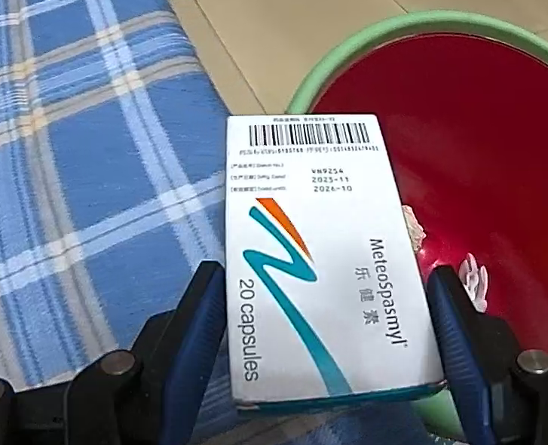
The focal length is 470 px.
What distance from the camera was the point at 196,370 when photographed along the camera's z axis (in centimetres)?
9.3

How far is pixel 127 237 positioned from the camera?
6.40 inches

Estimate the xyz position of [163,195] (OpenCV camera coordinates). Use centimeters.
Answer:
(-4.2, -0.9, 17.1)

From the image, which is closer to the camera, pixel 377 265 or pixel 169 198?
pixel 377 265

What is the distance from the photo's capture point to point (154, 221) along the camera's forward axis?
166mm

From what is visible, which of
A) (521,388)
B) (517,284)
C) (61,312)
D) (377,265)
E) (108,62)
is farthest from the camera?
(517,284)

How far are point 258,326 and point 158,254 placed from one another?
6.6 cm

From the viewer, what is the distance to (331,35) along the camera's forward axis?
1042 mm

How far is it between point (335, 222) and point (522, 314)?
0.325 meters

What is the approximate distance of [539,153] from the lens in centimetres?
30.0

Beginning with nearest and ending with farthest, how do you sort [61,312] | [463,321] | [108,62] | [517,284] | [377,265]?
1. [463,321]
2. [377,265]
3. [61,312]
4. [108,62]
5. [517,284]

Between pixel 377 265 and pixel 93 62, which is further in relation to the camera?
pixel 93 62

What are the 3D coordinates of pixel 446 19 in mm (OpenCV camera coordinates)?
(103, -122, 246)

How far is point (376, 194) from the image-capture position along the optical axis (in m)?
0.124

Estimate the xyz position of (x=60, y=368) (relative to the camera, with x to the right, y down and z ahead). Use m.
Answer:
(-0.073, 0.051, 0.140)

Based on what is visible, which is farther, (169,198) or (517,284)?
(517,284)

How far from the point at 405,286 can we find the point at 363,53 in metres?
0.172

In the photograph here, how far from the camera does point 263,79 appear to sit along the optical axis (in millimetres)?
958

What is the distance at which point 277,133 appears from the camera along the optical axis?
135 millimetres

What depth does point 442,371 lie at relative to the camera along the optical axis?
0.101 m

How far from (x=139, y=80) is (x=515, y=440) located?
193mm

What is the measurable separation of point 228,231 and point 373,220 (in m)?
0.038

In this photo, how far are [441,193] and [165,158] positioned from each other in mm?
291
